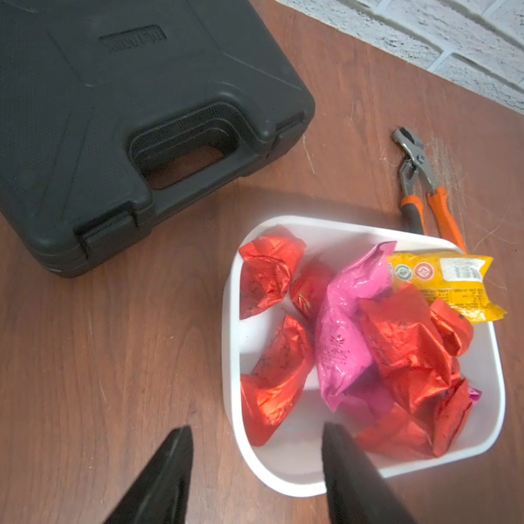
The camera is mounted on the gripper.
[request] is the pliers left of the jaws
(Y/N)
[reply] N
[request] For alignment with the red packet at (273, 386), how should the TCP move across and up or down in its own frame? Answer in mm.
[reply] Move 9mm right and 75mm down.
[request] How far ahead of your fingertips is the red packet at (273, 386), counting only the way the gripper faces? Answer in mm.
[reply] The red packet at (273, 386) is 87mm ahead.
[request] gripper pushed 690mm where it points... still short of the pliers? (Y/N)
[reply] N
